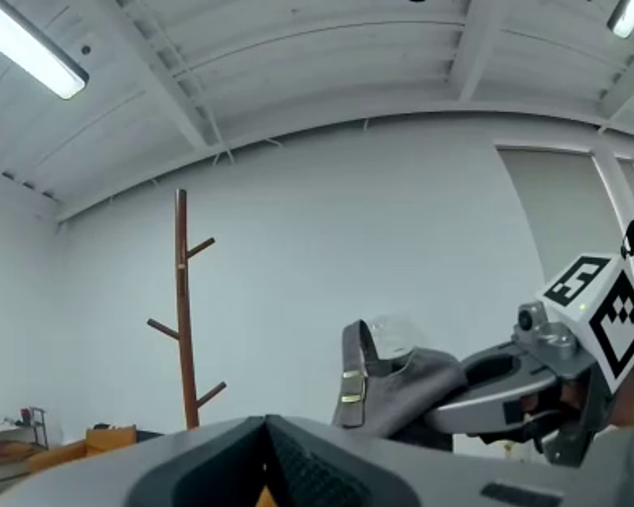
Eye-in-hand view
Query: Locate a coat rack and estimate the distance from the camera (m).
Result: (184,324), 0.5 metres
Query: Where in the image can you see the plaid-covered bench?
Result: No plaid-covered bench in view
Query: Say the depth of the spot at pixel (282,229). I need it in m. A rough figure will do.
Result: ~1.6 metres
